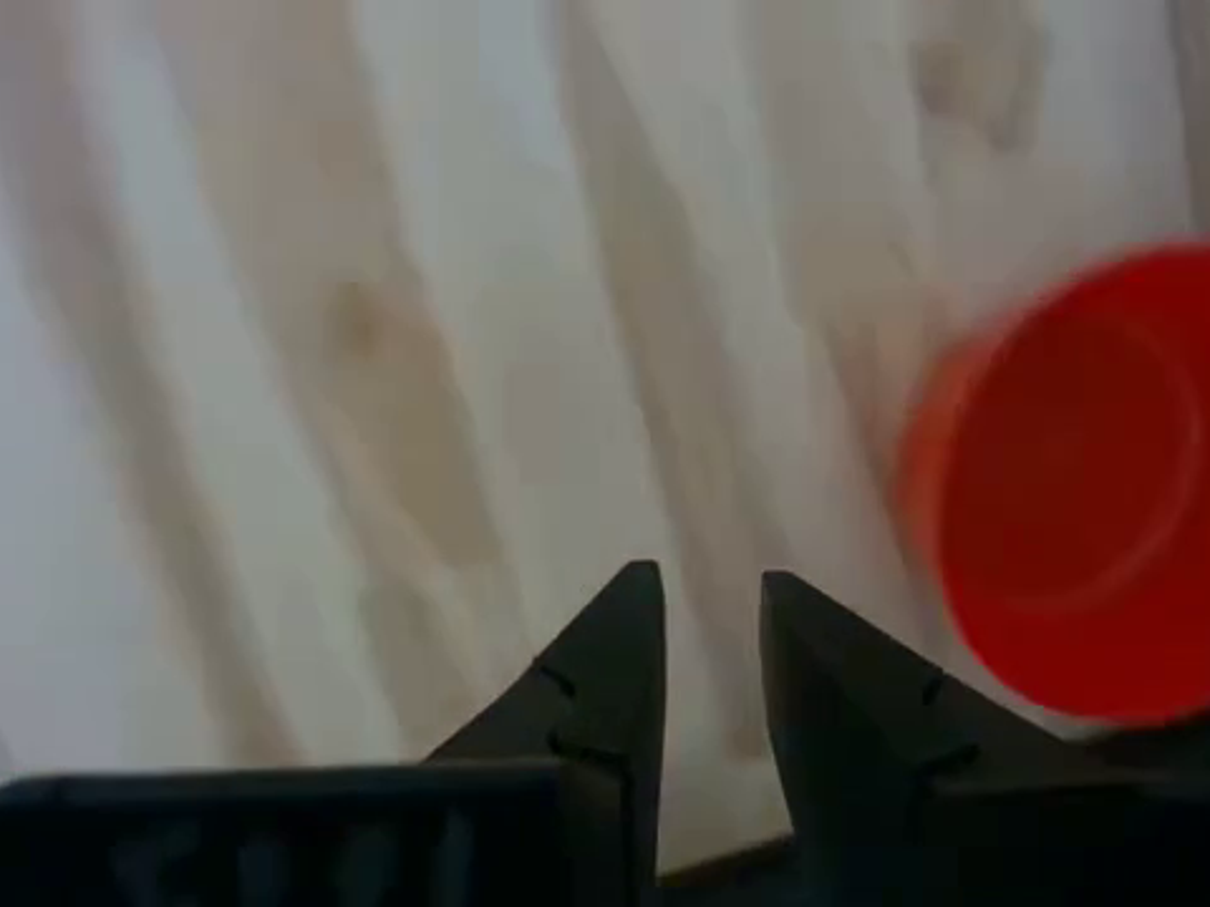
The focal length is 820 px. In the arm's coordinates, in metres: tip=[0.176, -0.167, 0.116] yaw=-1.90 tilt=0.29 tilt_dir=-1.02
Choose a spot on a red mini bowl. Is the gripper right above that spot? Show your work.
Red mini bowl: at (1140, 439)
Going straight down, the gripper lands at: (604, 479)
Error right in the image ≈ 0.161 m
Error up in the image ≈ 0.008 m
Image right, in the arm's axes = (cos(yaw), sin(yaw)) = (cos(-1.90), sin(-1.90)) = (-0.323, -0.946)
Image up, in the arm's axes = (-sin(yaw), cos(yaw)) = (0.946, -0.323)
Move = error right × image right + error up × image up = 0.161 × (-0.323, -0.946) + 0.008 × (0.946, -0.323) = (-0.044, -0.155) m
Goal = tip + move = (0.176, -0.167) + (-0.044, -0.155) = (0.132, -0.322) m
Length of the move = √((-0.044)² + (-0.155)²) = 0.161 m
Lined up (within 0.02 m)? 0.161 ≥ 0.02, so no
